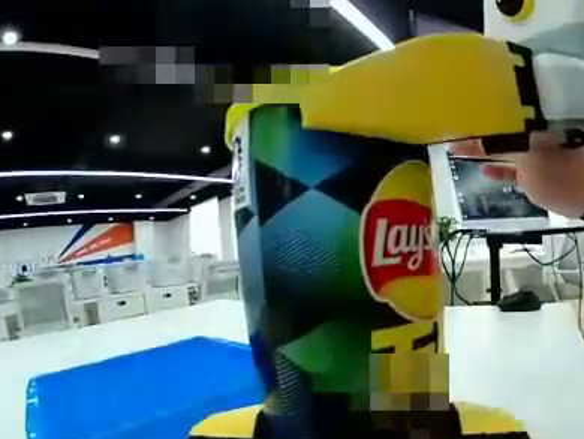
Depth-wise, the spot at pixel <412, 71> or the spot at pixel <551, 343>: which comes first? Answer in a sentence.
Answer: Comparing the spot at pixel <412, 71> with the spot at pixel <551, 343>, the nearer to the camera is the spot at pixel <412, 71>.
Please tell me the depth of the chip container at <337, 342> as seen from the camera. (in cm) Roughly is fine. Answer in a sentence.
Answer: The chip container at <337, 342> appears at a camera distance of 7 cm.
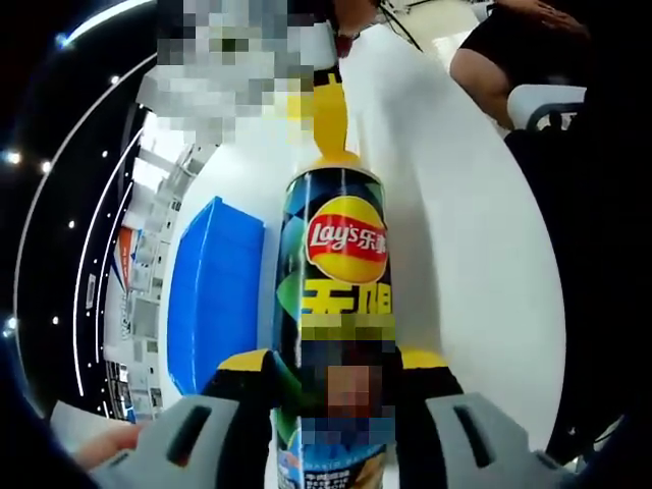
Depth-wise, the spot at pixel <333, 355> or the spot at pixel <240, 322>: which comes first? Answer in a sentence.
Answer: Comparing the spot at pixel <333, 355> with the spot at pixel <240, 322>, the nearer to the camera is the spot at pixel <333, 355>.
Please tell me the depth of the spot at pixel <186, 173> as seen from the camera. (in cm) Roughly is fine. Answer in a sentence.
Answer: The spot at pixel <186, 173> appears at a camera distance of 213 cm.
